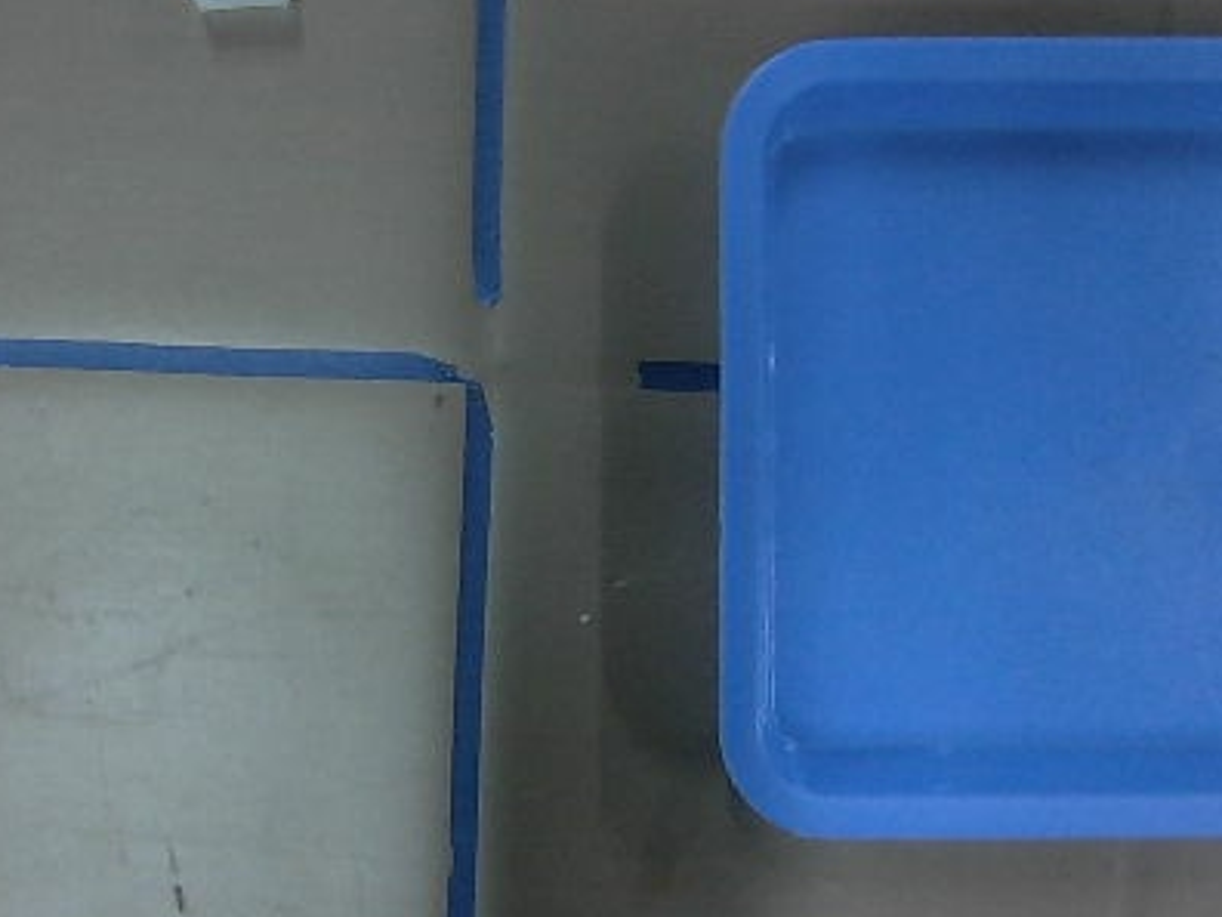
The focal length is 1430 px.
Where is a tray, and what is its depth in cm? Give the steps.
Location: (1059, 291)
Endpoints: (1056, 41), (1056, 835)
Size in the image = 835 − 41 = 794 px
Physical size ≈ 26.7 cm
Depth = focal length × physical size ÷ size in the image = 1430 × 26.7 ÷ 794 = 48.1 cm
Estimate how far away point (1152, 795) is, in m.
0.49
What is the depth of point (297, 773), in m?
0.52
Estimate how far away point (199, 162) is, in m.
0.51
